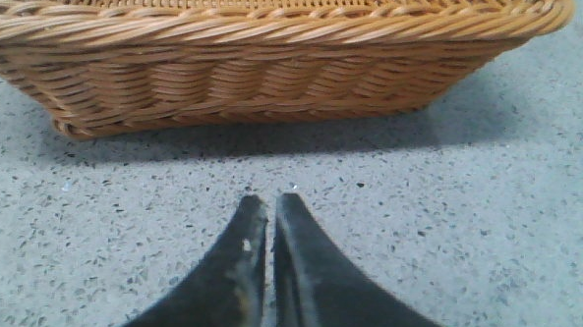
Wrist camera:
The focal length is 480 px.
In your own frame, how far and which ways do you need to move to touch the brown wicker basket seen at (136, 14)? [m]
0.040 m left; 0.048 m up; 0.056 m forward.
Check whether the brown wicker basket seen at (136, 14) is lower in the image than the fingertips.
No.
